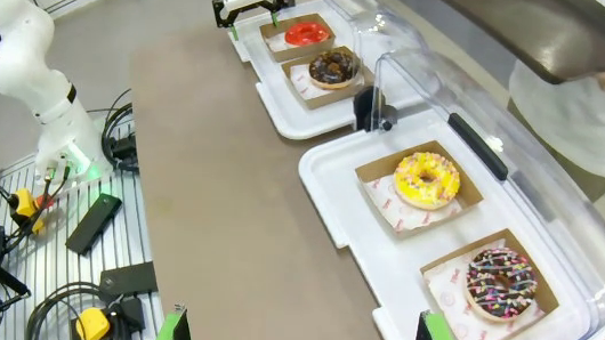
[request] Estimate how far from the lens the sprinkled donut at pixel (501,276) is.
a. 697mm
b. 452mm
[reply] b.
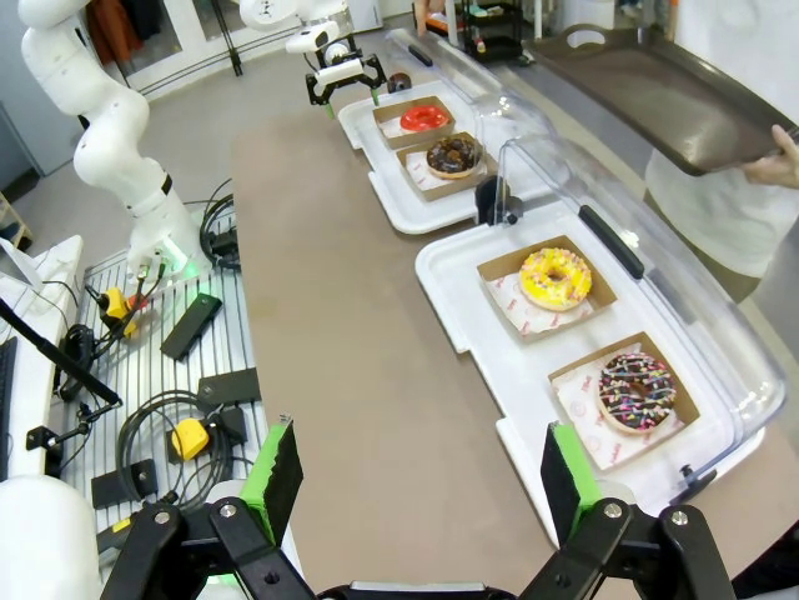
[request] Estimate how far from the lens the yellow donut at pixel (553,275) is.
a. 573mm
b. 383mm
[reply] a.
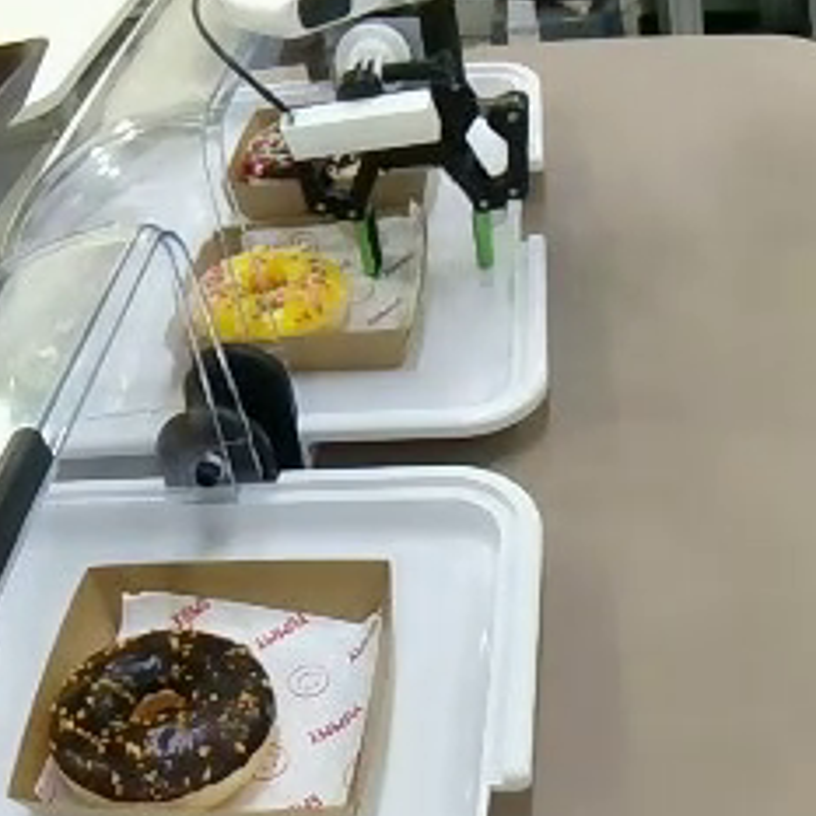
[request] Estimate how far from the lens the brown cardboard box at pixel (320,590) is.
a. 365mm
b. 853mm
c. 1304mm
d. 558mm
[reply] d.
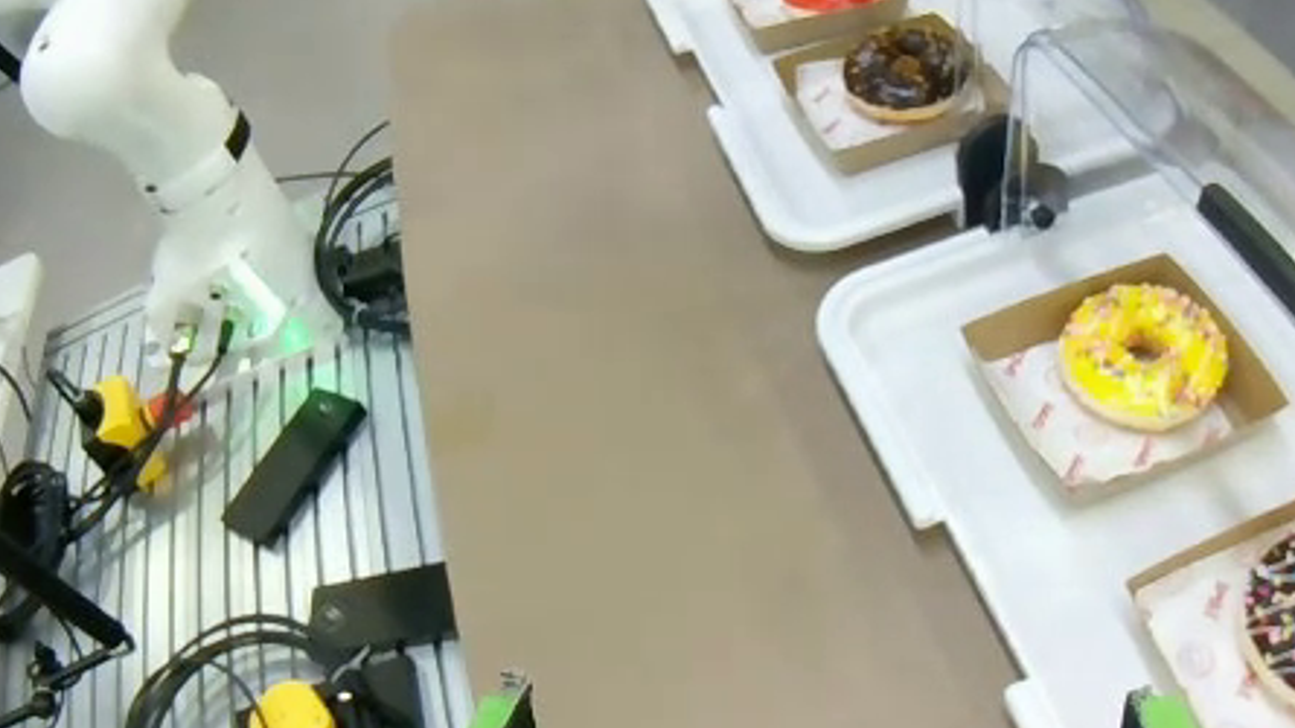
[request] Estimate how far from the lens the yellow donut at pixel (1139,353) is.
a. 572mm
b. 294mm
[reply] a.
